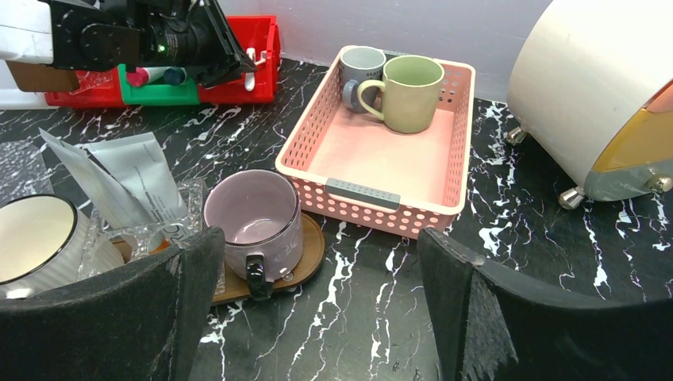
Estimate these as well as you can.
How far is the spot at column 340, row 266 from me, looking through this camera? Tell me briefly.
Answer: About 401 mm from the camera.
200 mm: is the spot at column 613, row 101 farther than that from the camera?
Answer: Yes
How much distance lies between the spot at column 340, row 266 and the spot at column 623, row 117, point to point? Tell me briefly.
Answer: Somewhere around 319 mm.
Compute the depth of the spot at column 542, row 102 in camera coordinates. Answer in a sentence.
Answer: It's about 415 mm away.
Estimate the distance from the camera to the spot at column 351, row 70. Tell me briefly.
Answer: About 498 mm from the camera.
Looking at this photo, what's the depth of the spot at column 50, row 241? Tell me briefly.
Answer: Maybe 282 mm.
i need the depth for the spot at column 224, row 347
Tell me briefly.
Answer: 345 mm or so.
